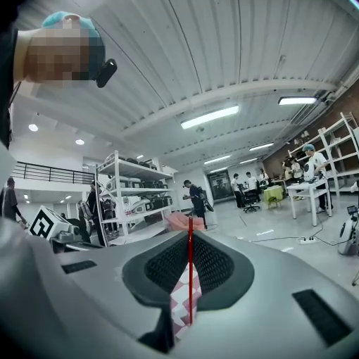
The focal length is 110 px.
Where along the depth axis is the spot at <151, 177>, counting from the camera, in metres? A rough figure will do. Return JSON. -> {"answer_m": 2.7}
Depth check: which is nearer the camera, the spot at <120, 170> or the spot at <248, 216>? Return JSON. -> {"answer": "spot at <120, 170>"}
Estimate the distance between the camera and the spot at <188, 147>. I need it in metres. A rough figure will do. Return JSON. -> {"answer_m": 3.6}
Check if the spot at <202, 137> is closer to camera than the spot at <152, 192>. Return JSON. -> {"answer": false}
